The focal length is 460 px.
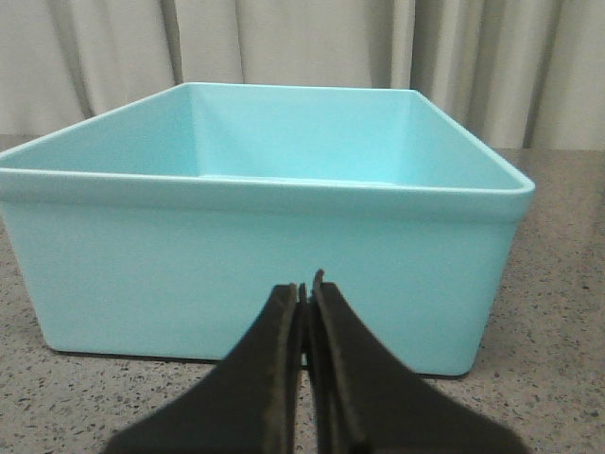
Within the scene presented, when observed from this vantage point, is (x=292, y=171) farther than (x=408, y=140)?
Yes

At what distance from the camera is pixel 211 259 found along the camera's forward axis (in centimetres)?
20.6

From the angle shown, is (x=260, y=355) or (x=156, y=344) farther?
(x=156, y=344)

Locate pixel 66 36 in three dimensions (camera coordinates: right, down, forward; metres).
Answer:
(-0.319, -0.229, 0.631)

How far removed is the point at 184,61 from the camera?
62.5cm

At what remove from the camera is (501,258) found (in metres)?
0.198

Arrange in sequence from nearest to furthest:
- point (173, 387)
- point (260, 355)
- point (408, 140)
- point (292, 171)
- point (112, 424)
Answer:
1. point (260, 355)
2. point (112, 424)
3. point (173, 387)
4. point (408, 140)
5. point (292, 171)

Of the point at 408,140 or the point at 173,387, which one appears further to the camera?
the point at 408,140

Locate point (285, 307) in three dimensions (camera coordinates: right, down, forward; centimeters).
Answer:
(-0.4, 2.3, 10.5)

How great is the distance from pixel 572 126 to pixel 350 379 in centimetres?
73.2

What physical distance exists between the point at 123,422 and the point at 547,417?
186 mm

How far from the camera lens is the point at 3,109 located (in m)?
0.663

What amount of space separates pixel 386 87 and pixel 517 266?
40.4cm

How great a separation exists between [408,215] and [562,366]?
12.8 cm

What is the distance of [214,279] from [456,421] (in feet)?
0.530

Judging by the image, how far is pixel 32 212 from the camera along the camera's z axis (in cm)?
20.1

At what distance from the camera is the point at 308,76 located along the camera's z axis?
0.651 m

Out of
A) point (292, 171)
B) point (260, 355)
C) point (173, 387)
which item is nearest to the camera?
point (260, 355)

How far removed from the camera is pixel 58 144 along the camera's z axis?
0.255m

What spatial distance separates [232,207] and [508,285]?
0.692 feet

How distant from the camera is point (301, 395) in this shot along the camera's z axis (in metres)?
0.225

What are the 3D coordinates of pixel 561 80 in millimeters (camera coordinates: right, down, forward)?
(367, -178, 664)

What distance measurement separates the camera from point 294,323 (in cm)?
10.3
